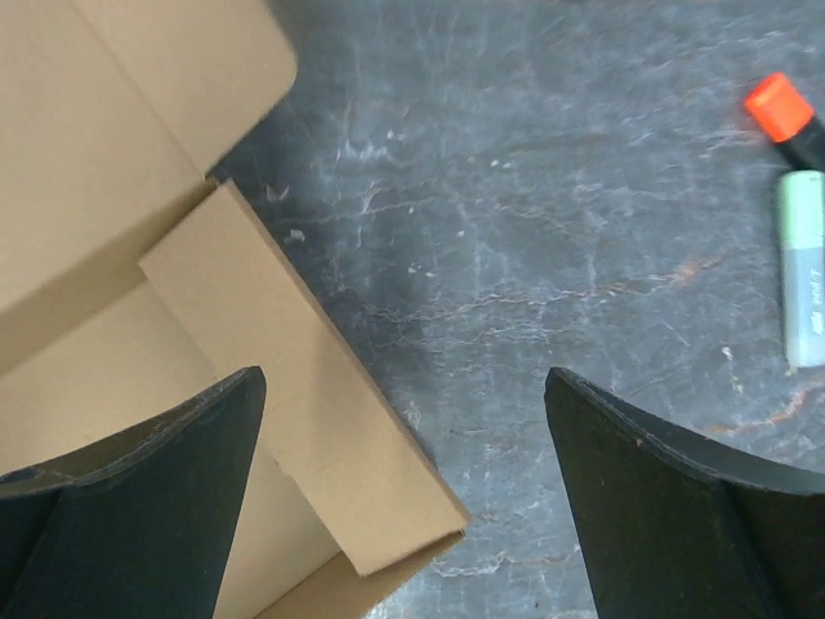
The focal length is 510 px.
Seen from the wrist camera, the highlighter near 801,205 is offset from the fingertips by 235mm right.
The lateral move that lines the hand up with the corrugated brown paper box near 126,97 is 95mm left.
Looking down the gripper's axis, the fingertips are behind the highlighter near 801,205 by 157mm.
